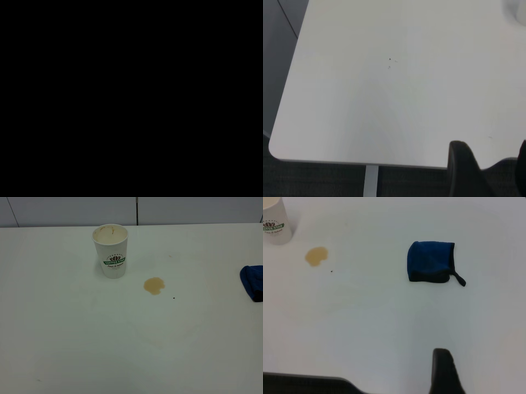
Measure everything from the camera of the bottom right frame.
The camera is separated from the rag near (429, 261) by 60.8 cm.
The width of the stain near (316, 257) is 6.1 cm.
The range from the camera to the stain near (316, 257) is 62.3 cm.
